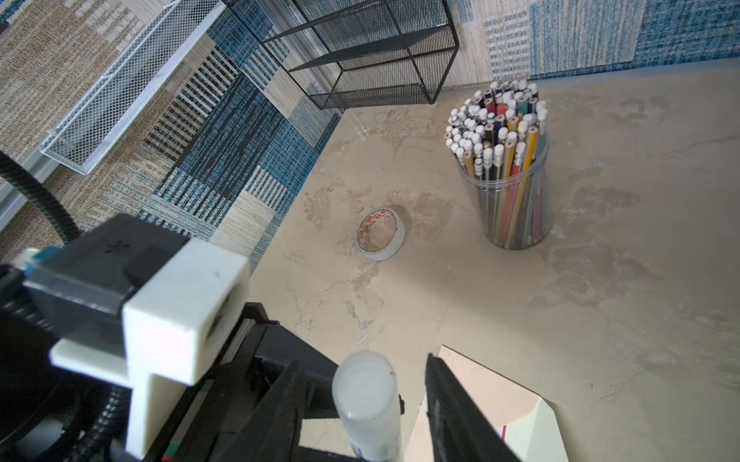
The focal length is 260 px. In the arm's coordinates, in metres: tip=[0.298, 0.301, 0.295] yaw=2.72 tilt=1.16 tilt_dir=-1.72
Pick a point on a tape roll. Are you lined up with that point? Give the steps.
Tape roll: pixel (381, 215)
Going straight down, the gripper lands at: (378, 380)
Gap right in the image ~ -0.117 m
Gap up in the image ~ 0.285 m
Image right, in the arm's axes = (cos(yaw), sin(yaw)) = (cos(2.72), sin(2.72)) = (-0.912, 0.409)
Image up, in the arm's axes = (-sin(yaw), cos(yaw)) = (-0.409, -0.912)
Move = gap right * image right + gap up * image up = -0.117 * (-0.912, 0.409) + 0.285 * (-0.409, -0.912) = (-0.010, -0.308) m
Target = tip + move = (0.298, 0.301) + (-0.010, -0.308) = (0.288, -0.007) m
Distance to move = sqrt((-0.010)**2 + (-0.308)**2) = 0.308 m
Lined up (within 0.02 m)? 0.308 >= 0.02, so no
